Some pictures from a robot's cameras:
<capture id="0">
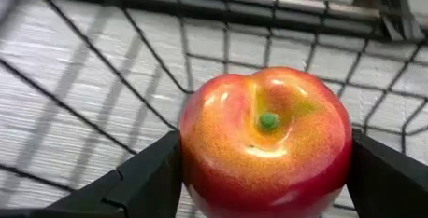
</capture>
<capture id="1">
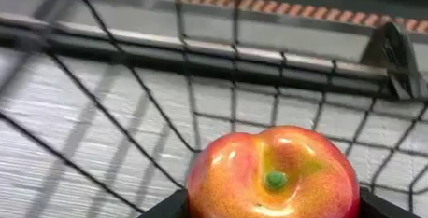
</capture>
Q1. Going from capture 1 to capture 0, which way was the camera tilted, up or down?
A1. down

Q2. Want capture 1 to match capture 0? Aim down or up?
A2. down

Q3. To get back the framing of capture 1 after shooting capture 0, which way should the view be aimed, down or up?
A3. up

